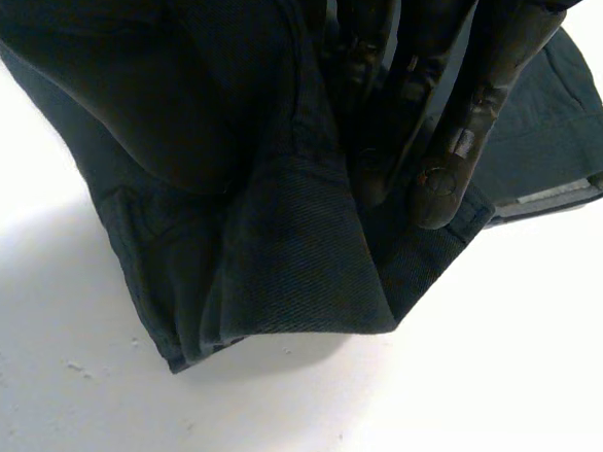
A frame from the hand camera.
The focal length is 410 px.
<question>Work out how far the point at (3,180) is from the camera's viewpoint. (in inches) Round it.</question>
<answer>about 5 inches</answer>
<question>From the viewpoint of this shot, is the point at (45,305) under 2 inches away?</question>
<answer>no</answer>
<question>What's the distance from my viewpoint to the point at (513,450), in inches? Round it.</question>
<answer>about 7 inches</answer>
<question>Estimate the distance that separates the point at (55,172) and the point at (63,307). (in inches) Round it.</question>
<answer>about 2 inches</answer>
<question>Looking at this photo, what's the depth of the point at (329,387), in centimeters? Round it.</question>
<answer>about 15 centimeters</answer>
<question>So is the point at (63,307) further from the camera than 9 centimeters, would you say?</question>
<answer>yes</answer>
